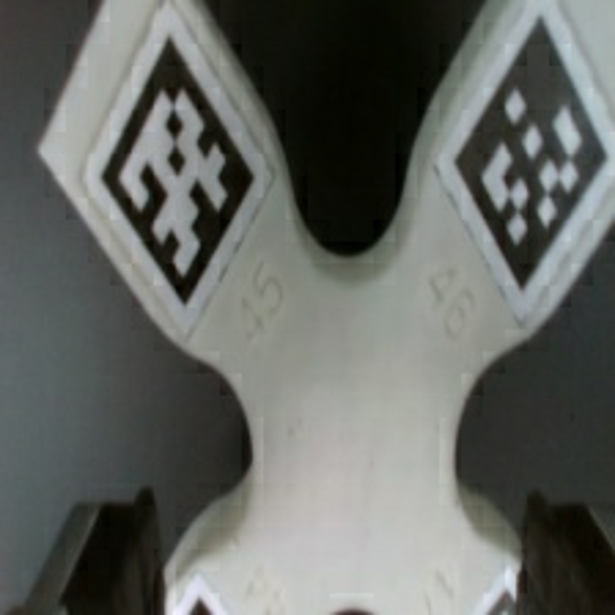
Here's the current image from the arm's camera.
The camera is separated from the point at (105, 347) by 126mm.
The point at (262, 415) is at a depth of 85mm.
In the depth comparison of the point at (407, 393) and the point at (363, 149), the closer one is the point at (407, 393).
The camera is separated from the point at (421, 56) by 114mm.
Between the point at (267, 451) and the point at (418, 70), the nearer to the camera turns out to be the point at (267, 451).
